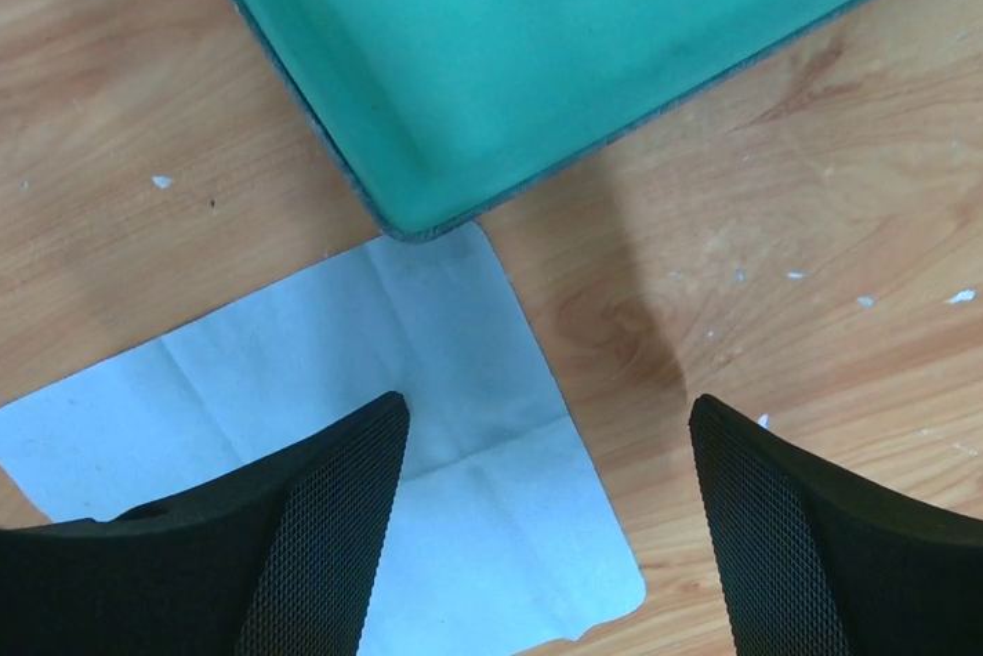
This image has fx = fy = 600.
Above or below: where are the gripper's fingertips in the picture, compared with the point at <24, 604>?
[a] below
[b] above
b
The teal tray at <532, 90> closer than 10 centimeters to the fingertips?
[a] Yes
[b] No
a
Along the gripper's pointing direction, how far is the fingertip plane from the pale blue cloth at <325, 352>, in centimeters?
0.7 centimeters
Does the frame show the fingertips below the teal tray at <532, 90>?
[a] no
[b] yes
b
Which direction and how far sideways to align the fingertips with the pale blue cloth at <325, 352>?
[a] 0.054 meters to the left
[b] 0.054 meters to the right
a
